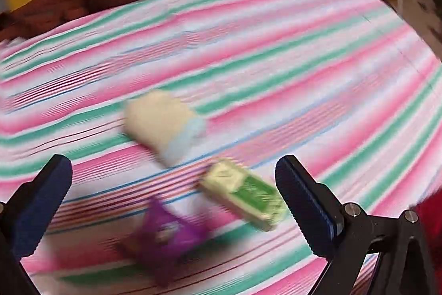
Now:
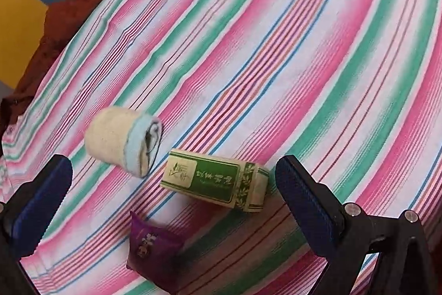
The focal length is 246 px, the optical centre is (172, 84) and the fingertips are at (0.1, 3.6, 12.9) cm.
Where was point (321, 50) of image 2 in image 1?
[341, 139]
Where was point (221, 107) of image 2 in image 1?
[262, 141]
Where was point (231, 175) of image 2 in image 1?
[272, 193]
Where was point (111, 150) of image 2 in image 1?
[158, 131]
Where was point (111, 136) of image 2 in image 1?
[162, 119]
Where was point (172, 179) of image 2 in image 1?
[217, 181]
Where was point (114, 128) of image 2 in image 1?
[168, 114]
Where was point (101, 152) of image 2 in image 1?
[143, 127]
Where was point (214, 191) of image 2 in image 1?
[252, 202]
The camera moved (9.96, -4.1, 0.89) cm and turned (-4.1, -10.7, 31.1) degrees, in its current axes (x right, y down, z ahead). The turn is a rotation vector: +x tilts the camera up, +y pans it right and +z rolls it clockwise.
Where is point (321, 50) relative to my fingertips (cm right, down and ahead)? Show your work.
In image 1: (341, 139)
Lens distortion: too large to triangulate
Depth by eye ≈ 16.7 cm
Right of the camera ≈ 11.8 cm
Down from the camera ≈ -2.7 cm
Offset = (right, down, depth) - fingertips = (11.8, -2.7, 16.7) - (0.1, 3.6, 12.9) = (11.7, -6.3, 3.8) cm
Between the fingers? no
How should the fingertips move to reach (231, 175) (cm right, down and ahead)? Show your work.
In image 1: (272, 193)
Lens distortion: too large to triangulate
Depth by eye ≈ 14.4 cm
Right of the camera ≈ 3.7 cm
Down from the camera ≈ 5.7 cm
Offset = (right, down, depth) - fingertips = (3.7, 5.7, 14.4) - (0.1, 3.6, 12.9) = (3.6, 2.1, 1.5) cm
Between the fingers? no
